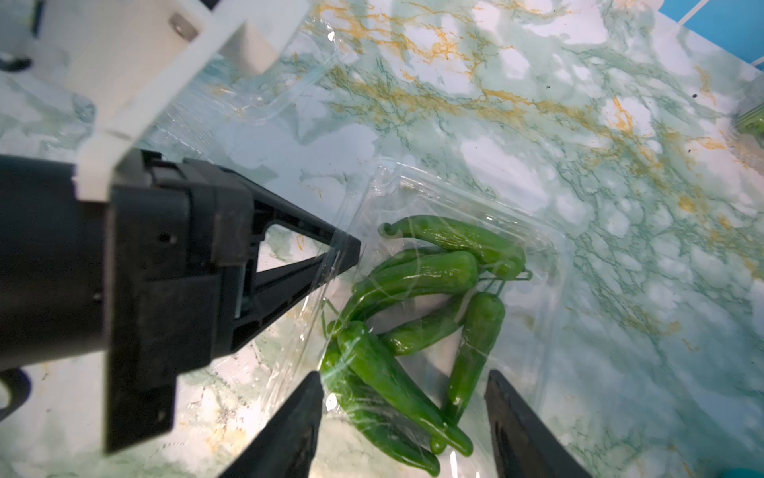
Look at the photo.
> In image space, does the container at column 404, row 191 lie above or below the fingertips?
Above
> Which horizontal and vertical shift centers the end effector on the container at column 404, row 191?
Right by 0.6 centimeters; up by 1.7 centimeters
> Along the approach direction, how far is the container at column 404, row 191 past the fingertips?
Around 15.4 centimeters
